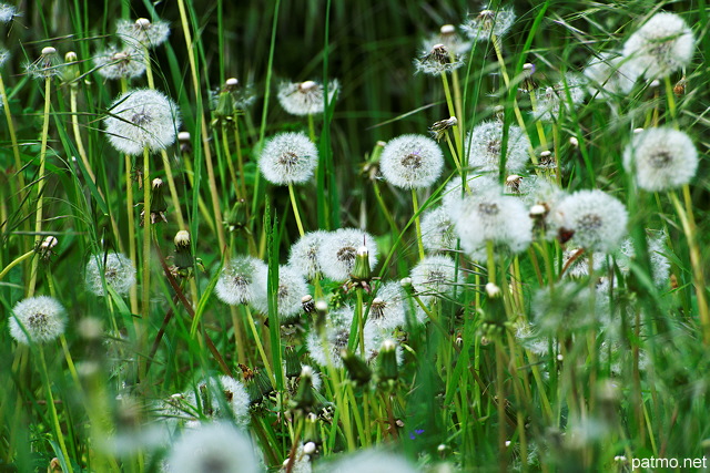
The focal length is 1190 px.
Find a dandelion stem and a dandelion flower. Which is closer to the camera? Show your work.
Dandelion stem: at (41, 185), depth ≈ 84.0 cm
Dandelion flower: at (493, 224), depth ≈ 62.1 cm
Depths: 62.1 < 84.0
Closer to the camera: dandelion flower
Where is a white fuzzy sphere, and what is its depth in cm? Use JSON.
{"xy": [142, 122], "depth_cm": 80.8}
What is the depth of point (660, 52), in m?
0.636
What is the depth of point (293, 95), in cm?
96.1
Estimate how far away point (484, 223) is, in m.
0.624
